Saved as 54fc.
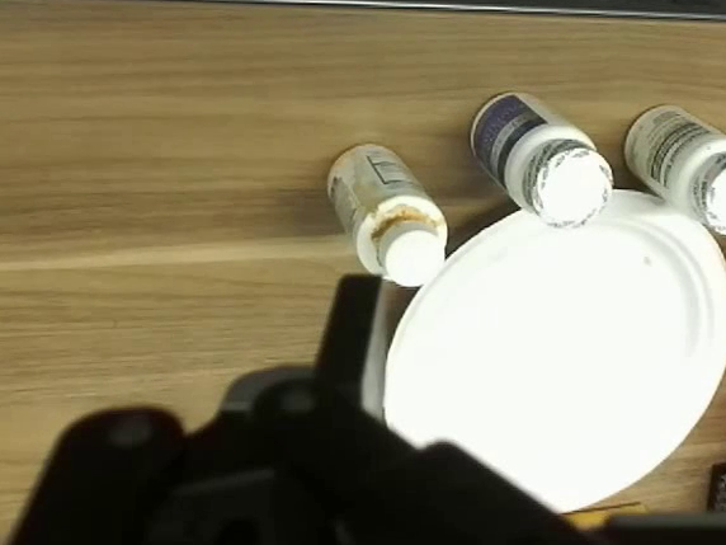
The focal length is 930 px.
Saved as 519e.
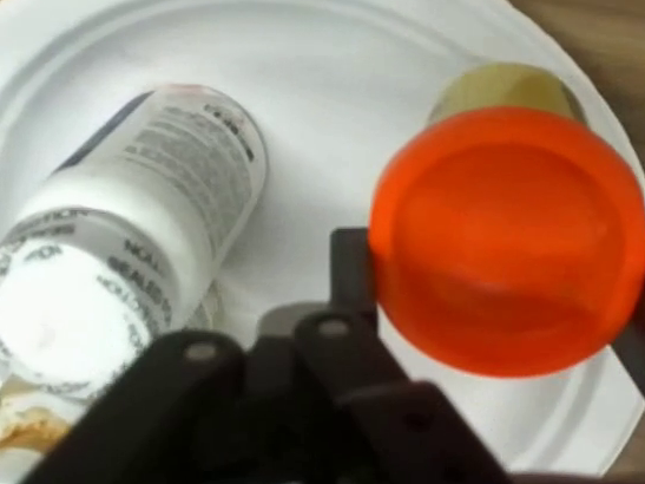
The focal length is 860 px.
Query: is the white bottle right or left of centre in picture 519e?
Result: left
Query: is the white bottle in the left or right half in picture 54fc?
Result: right
